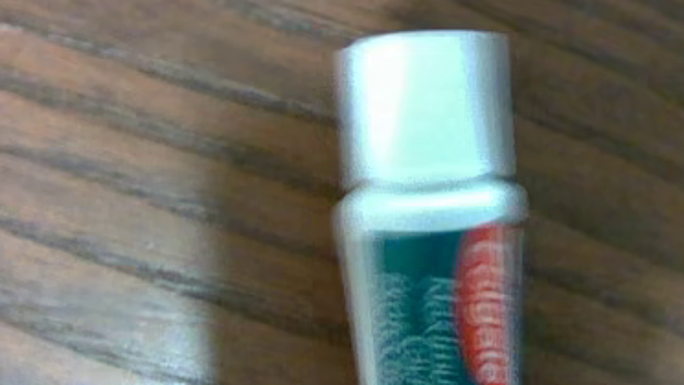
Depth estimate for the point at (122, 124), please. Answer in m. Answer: roughly 0.095 m
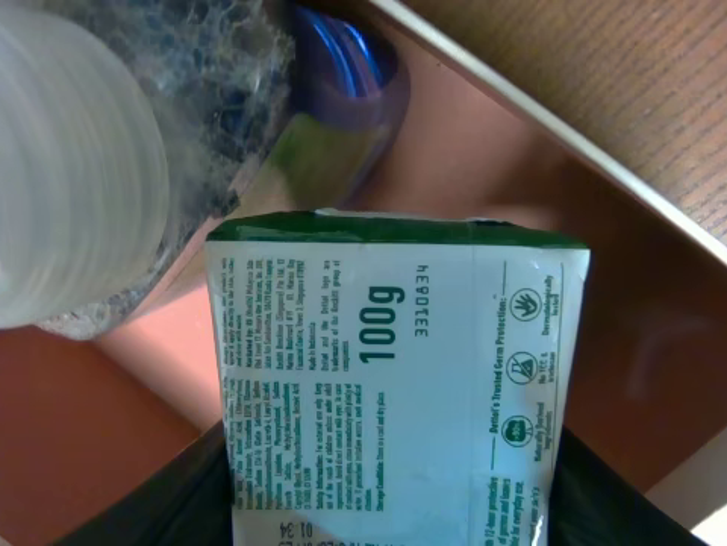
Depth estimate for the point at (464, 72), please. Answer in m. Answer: roughly 0.153 m
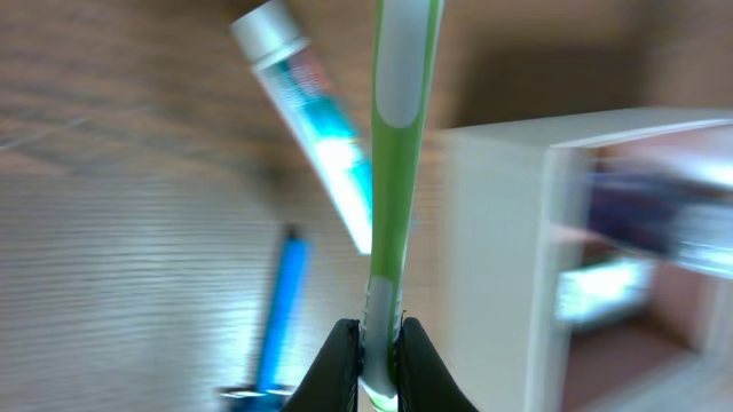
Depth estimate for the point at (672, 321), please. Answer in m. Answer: roughly 0.303 m
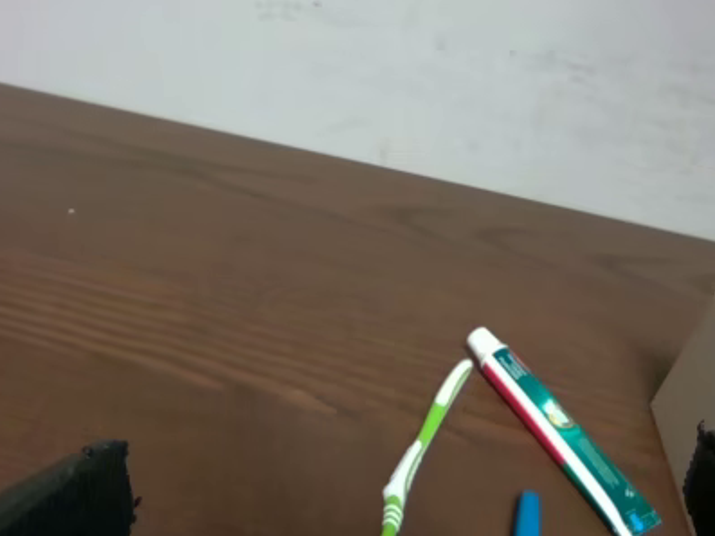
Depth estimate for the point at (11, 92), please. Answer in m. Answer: roughly 0.633 m
